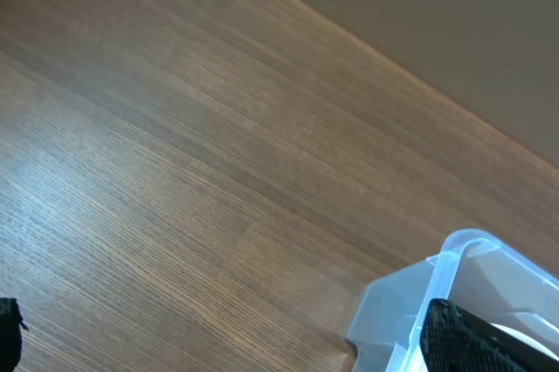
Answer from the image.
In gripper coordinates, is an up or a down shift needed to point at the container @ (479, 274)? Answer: Down
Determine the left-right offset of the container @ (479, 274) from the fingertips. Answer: Right by 7.3 inches
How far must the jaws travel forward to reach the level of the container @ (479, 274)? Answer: 6.7 inches
